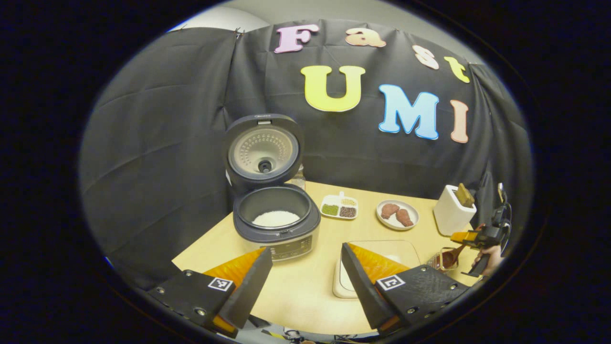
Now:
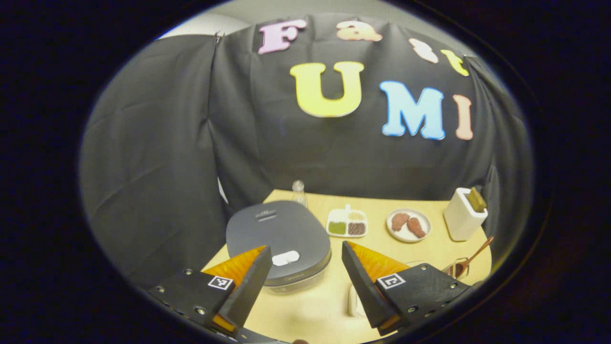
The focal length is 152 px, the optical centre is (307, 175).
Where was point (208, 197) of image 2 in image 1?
[215, 177]
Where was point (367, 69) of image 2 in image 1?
[369, 72]
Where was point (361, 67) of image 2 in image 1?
[363, 70]
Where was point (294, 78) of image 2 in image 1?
[304, 76]
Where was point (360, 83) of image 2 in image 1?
[360, 85]
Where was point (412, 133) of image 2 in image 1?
[407, 131]
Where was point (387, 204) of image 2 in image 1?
[378, 195]
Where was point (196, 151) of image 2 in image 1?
[209, 133]
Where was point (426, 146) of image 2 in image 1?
[420, 145]
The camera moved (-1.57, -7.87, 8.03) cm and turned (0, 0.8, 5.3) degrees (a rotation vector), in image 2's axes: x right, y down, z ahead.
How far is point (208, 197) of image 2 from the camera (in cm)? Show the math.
Match in image 1: (215, 177)
Lens distortion: too large to triangulate
Depth by eye ≈ 76.2 cm
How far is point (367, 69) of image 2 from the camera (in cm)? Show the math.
Match in image 1: (369, 72)
Lens distortion: too large to triangulate
Depth by eye ≈ 48.1 cm
